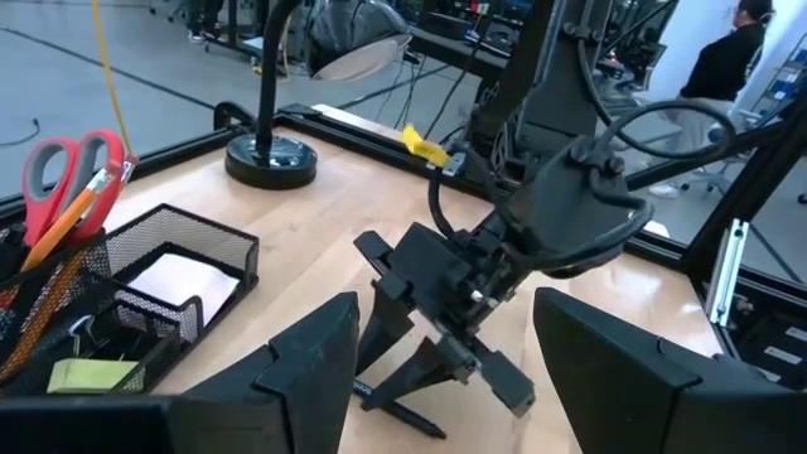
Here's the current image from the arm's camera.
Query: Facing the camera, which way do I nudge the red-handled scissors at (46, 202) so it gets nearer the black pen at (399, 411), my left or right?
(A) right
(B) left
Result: B
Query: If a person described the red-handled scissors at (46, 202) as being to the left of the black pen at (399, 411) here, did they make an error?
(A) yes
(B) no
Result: B
